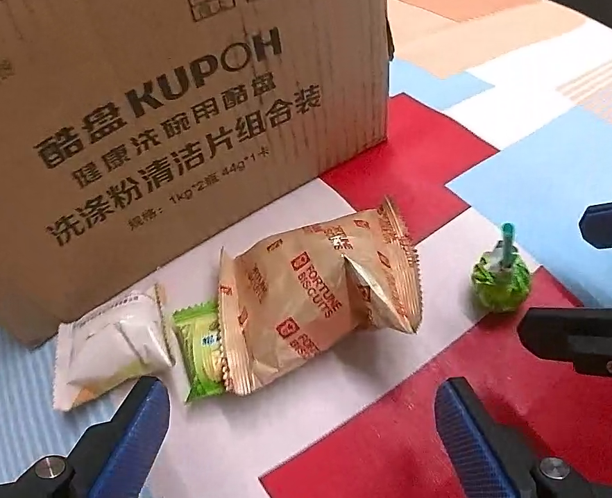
How far away does the cardboard box at [141, 133] sit from the point where this was shot? I need it in cm. 15.1
Out of pixel [336, 434] and pixel [554, 144], which is closer in? pixel [336, 434]
Does the camera see pixel [186, 342] from a shorter distance than pixel [468, 429]? (Y/N) N
